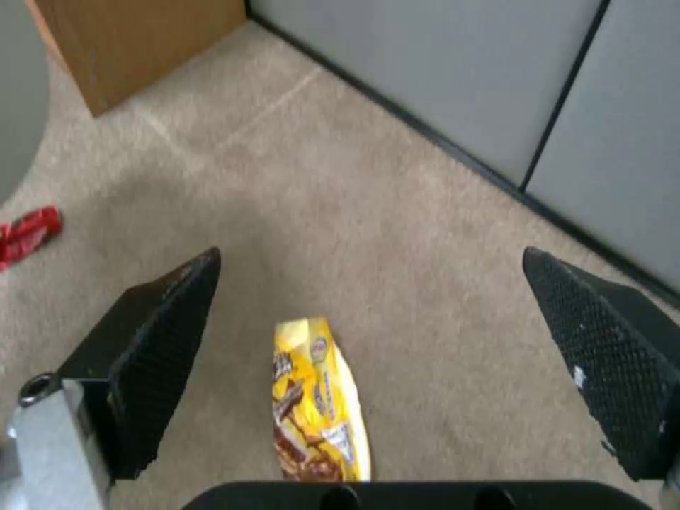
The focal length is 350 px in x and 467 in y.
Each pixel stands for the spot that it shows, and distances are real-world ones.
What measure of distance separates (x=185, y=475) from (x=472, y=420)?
0.250 metres

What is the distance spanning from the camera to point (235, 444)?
298mm

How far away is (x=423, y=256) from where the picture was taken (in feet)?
1.301

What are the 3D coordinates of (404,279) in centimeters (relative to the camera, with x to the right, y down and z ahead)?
(7.0, 2.2, 38.1)

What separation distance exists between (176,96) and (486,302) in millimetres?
495

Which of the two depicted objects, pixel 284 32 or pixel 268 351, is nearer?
pixel 268 351

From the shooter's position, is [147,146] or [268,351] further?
[147,146]

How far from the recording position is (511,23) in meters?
0.360

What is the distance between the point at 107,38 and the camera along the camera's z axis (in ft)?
1.598

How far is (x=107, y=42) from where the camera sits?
48.8 cm

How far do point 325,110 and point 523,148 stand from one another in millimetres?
276

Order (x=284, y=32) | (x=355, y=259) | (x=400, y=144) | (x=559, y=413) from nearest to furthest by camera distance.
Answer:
1. (x=559, y=413)
2. (x=355, y=259)
3. (x=400, y=144)
4. (x=284, y=32)

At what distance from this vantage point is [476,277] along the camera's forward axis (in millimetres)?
385

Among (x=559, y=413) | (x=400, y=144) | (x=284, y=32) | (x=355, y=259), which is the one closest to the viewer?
(x=559, y=413)

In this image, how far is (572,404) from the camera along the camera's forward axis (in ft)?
1.043

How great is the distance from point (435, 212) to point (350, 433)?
0.231 meters

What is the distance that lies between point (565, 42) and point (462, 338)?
0.790ft

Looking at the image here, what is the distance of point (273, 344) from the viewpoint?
343 mm

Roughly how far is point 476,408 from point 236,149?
14.99 inches

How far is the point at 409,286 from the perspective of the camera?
0.377 metres

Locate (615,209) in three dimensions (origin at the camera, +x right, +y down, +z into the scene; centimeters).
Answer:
(30.7, -3.6, 38.1)

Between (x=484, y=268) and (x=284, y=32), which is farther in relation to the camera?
(x=284, y=32)

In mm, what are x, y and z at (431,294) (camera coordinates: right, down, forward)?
(98, 34, 373)
